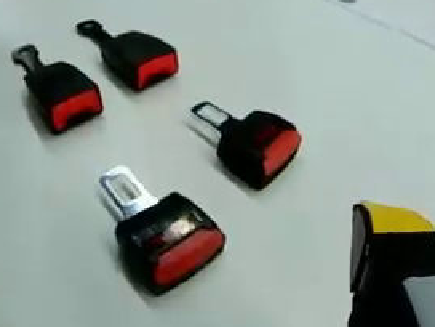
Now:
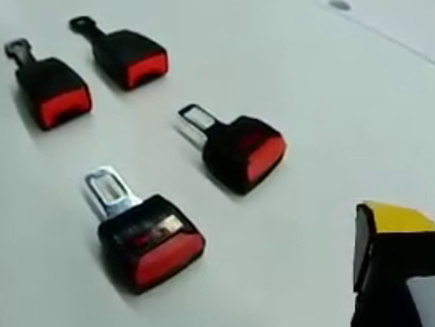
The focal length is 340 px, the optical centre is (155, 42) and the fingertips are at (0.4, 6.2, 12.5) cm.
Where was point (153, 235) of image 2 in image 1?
[172, 234]
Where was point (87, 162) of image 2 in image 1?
[100, 164]
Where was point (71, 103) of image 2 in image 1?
[81, 105]
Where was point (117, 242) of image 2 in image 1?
[136, 243]
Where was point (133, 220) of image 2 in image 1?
[151, 219]
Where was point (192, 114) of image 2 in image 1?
[205, 111]
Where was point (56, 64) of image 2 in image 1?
[65, 68]
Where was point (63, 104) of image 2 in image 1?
[73, 107]
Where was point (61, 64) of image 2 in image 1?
[70, 68]
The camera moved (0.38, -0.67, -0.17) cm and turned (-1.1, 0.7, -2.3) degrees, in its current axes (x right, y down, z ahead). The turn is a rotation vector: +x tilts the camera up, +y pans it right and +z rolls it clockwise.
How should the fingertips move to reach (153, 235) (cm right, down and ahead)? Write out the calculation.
In image 1: (172, 234)
Lens distortion: too large to triangulate
Depth by eye ≈ 16.3 cm
Right of the camera ≈ -0.1 cm
Down from the camera ≈ 10.4 cm
From the fingertips = (right, down, depth) - fingertips = (-0.1, 10.4, 16.3) - (0.4, 6.2, 12.5) = (-0.5, 4.2, 3.8) cm
Would closing now pinch that exact spot? no
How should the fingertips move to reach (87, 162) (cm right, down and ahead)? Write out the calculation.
In image 1: (100, 164)
Lens distortion: small
With the camera's turn undone = (100, 164) rotated by (1.1, -0.7, 2.3) degrees = (91, 155)
Parallax in y = 155 - 162 = -7 px, too small to triangulate
Depth by eye ≈ 24.2 cm
Right of the camera ≈ -5.2 cm
Down from the camera ≈ 9.0 cm
From the fingertips = (right, down, depth) - fingertips = (-5.2, 9.0, 24.2) - (0.4, 6.2, 12.5) = (-5.6, 2.8, 11.7) cm
Would closing now pinch that exact spot? no
